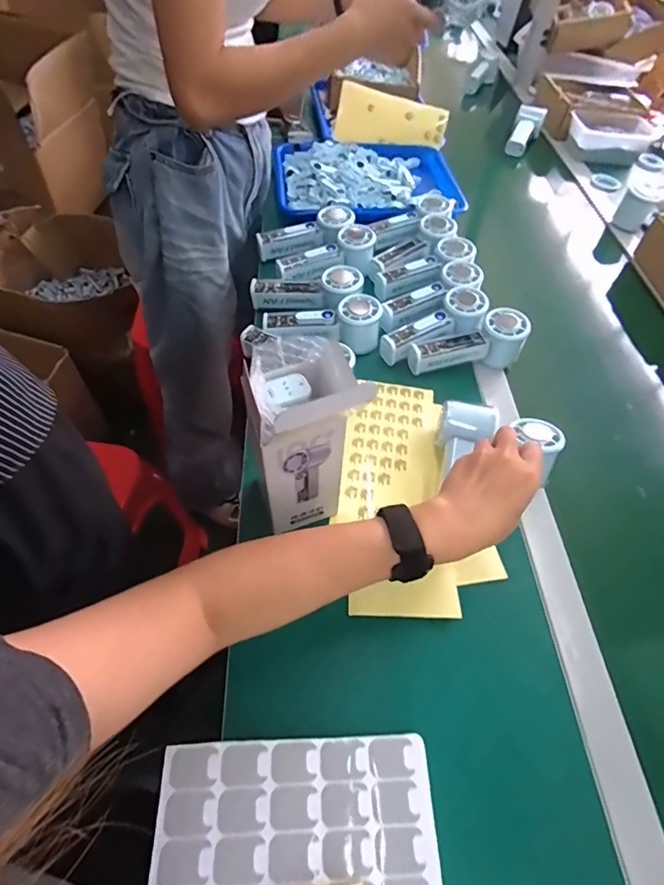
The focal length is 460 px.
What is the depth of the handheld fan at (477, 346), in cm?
60.8
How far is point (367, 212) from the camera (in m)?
0.807
